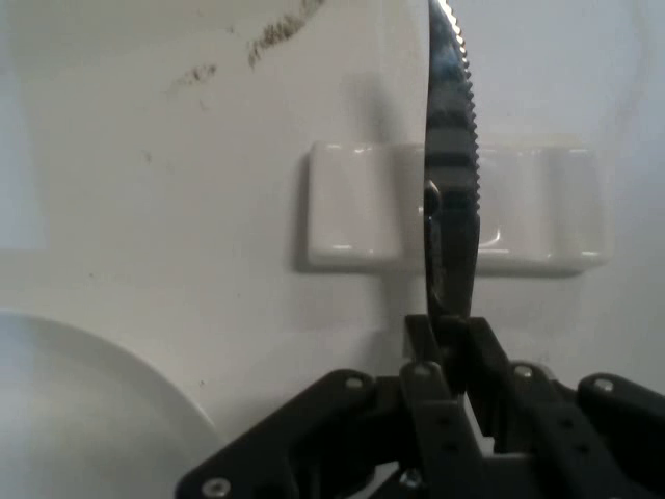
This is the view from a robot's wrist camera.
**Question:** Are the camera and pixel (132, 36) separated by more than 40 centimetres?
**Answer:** no

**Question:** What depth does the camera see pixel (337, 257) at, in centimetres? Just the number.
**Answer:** 21.7

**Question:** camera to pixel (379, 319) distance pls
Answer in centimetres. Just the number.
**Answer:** 23.0

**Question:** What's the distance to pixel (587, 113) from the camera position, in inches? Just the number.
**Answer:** 9.5

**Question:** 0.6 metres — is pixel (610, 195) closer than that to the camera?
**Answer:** yes

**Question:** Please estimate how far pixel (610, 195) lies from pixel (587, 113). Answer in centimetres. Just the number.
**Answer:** 3.3

